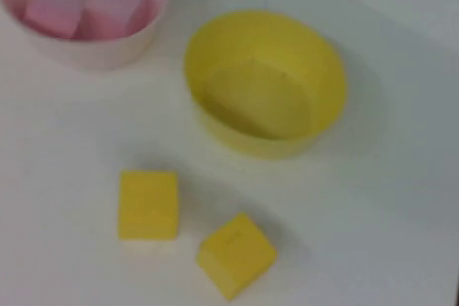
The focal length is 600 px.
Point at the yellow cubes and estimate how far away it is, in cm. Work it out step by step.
Pixel: (148, 204)
Edges: (147, 239), (149, 171)
Size in pixels = √((149 - 147)² + (239 - 171)²) = 68 px
Physical size ≈ 4.6 cm
Depth = focal length · physical size / size in pixels = 600 · 4.6 / 68 = 40.6 cm
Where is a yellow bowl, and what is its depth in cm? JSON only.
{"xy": [265, 82], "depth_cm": 51.3}
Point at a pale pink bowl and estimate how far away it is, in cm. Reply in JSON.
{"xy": [80, 0], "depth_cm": 49.8}
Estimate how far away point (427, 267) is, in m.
0.443
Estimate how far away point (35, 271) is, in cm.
39.1
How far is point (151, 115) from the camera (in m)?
0.477
